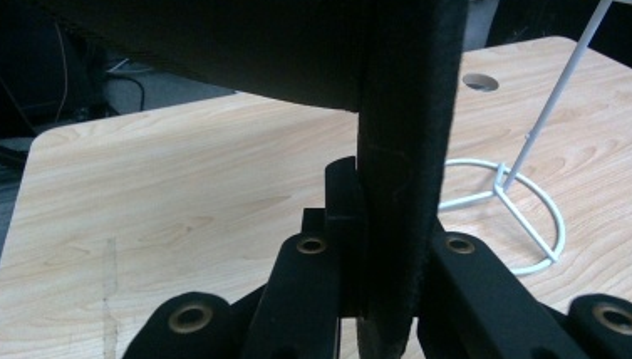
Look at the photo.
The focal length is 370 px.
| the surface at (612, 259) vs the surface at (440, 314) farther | the surface at (612, 259) |
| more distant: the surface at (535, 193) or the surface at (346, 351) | the surface at (535, 193) |
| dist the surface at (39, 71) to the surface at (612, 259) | 146.8 centimeters |
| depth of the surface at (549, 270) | 28.4 centimeters |
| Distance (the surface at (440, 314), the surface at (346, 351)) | 19.4 centimeters |
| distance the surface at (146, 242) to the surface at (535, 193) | 35.7 centimeters |
